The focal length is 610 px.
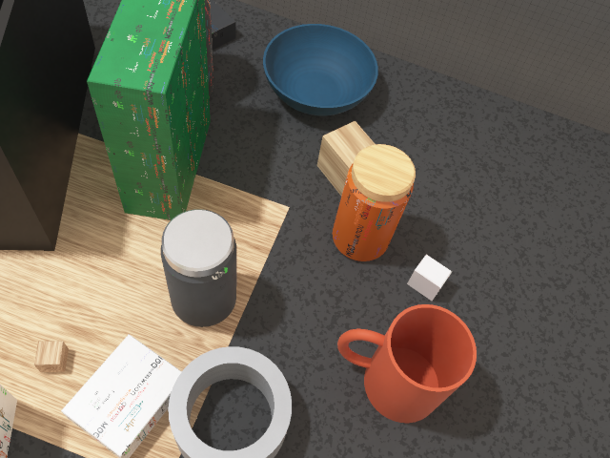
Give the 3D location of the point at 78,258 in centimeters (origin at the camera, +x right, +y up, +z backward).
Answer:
(-23.7, -3.0, -64.1)

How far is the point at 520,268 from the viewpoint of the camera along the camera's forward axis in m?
0.689

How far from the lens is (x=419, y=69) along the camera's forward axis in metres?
0.836

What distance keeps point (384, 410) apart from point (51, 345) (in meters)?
0.317

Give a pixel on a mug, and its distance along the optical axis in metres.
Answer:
(420,355), 0.620 metres

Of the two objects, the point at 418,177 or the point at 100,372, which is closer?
the point at 100,372

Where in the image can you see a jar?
(200,266)

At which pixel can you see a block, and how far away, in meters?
[341,153], 0.677 meters

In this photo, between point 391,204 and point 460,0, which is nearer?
point 391,204

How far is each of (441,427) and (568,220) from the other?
306mm

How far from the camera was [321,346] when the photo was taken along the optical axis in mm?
618

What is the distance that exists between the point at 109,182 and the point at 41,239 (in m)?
0.105

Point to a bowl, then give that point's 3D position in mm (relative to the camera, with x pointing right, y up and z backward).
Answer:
(319,69), at (20, 212, -810)

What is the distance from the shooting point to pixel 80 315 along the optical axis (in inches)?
24.00

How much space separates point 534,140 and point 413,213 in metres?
0.210

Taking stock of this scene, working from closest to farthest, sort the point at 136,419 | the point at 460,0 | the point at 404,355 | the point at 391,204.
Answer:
the point at 136,419 < the point at 391,204 < the point at 404,355 < the point at 460,0

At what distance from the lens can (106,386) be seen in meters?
0.548

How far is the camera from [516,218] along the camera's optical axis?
2.374ft

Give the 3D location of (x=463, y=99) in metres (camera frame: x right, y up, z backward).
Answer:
(0.212, 0.172, -0.815)

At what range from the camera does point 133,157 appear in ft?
1.914

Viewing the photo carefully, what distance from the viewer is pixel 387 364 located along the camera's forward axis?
1.701 feet
